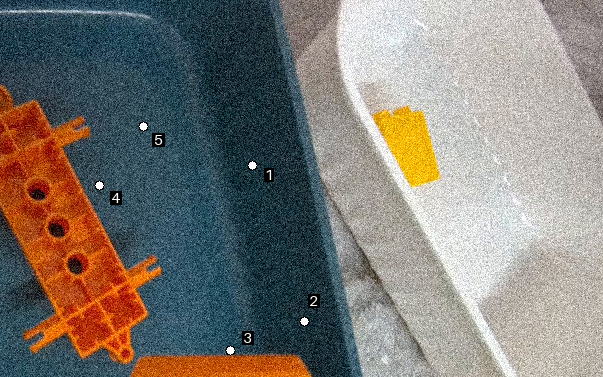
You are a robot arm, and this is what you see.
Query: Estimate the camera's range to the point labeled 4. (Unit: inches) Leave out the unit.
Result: 8.2
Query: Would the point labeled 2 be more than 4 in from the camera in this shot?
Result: yep
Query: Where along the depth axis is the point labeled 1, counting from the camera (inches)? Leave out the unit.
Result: 8.9
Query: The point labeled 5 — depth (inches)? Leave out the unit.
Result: 8.9
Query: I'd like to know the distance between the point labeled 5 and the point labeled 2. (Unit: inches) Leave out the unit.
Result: 4.6
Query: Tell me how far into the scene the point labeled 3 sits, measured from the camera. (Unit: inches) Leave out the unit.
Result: 9.0
